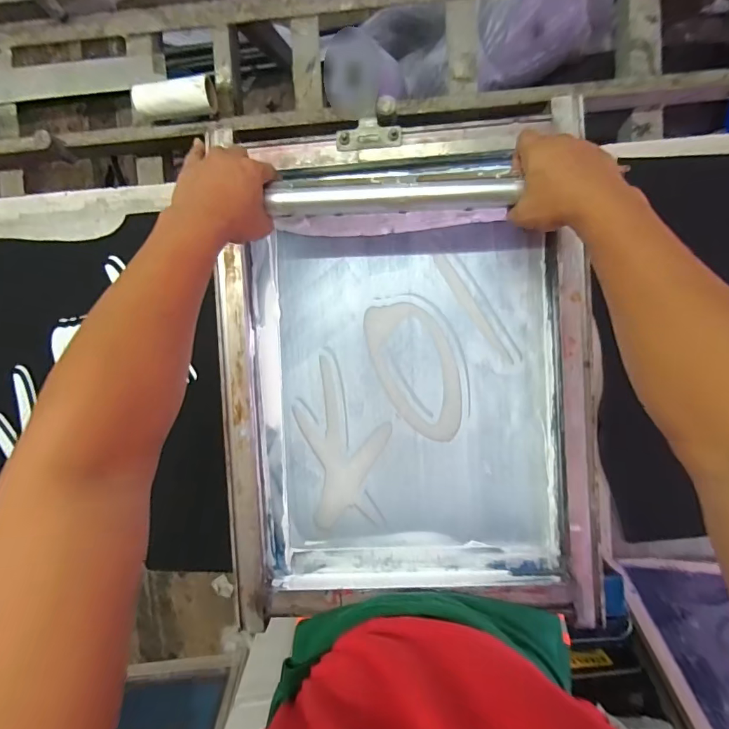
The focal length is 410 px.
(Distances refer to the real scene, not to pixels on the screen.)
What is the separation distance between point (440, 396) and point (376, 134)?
1.150 ft

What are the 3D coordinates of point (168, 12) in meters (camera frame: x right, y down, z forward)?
(-0.277, -0.498, 0.576)

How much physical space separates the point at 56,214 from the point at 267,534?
0.55 metres

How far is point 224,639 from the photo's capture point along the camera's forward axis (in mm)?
1482

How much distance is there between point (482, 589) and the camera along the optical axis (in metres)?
0.54

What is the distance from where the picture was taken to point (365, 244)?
1.809 feet

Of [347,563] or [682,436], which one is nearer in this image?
[682,436]

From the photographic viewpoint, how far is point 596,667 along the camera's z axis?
46.18 inches

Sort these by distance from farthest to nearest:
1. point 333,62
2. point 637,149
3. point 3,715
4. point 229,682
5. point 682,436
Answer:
point 229,682, point 333,62, point 637,149, point 682,436, point 3,715

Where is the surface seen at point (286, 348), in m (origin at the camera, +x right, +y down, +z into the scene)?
(-0.109, -0.022, 0.565)

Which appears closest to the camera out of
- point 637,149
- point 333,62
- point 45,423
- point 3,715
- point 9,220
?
point 3,715

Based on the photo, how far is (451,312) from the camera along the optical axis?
1.796ft

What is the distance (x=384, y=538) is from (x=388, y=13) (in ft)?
4.62

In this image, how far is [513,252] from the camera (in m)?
0.54

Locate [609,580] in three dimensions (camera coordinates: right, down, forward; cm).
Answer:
(73.8, 65.0, 122.3)

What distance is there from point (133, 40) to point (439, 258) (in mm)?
542

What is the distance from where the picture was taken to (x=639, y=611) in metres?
1.19

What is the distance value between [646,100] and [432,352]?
1.391 feet

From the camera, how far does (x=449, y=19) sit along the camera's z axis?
1.784 ft

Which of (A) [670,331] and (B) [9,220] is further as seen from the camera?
(B) [9,220]

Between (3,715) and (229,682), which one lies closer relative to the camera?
(3,715)

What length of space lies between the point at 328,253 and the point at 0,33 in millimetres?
579

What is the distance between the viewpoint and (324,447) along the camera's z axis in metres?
0.57
